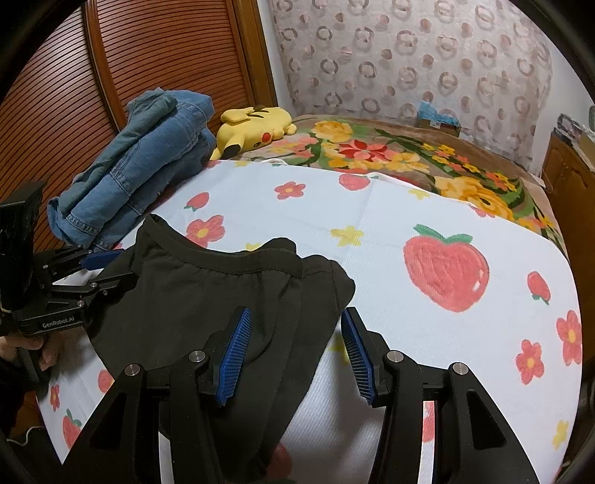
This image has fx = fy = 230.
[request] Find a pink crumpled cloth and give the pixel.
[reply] This image doesn't seem to have a pink crumpled cloth in it.
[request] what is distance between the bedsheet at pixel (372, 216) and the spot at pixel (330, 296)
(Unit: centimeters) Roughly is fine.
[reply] 11 cm
